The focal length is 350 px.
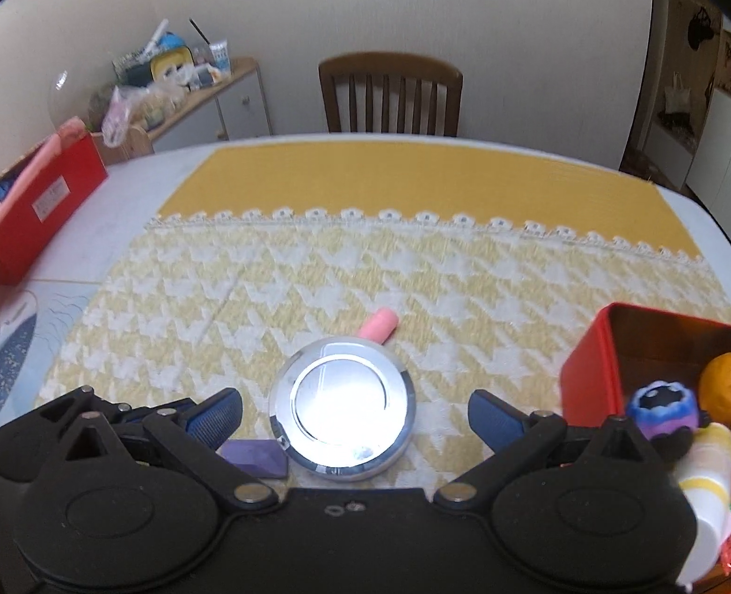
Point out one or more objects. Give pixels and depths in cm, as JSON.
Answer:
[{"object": "round tin", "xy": [343, 406], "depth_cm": 16.6}, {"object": "cloth", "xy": [317, 282], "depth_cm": 27.2}, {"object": "box", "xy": [594, 371], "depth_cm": 15.7}]

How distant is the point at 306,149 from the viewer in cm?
43.6

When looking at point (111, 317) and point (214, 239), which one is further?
point (214, 239)

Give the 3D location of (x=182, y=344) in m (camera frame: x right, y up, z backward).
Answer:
(-0.140, -0.035, -0.240)

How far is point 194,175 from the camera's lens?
42.5 cm

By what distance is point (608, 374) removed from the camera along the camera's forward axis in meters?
0.140

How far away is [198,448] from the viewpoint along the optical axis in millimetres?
66

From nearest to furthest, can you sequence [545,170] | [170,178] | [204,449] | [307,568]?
[307,568] < [204,449] < [545,170] < [170,178]

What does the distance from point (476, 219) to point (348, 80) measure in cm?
87.4

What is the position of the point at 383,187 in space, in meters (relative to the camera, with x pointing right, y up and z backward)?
(0.019, 0.116, -0.357)

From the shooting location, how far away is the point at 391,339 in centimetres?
23.4

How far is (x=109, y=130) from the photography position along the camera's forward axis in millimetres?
463

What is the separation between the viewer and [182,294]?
0.274 m

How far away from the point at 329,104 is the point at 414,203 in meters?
0.861

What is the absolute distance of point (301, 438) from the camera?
0.161 meters

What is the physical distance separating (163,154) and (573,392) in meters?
0.674

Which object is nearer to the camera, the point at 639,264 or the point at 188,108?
the point at 639,264

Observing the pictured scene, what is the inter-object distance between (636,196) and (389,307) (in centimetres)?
38.9
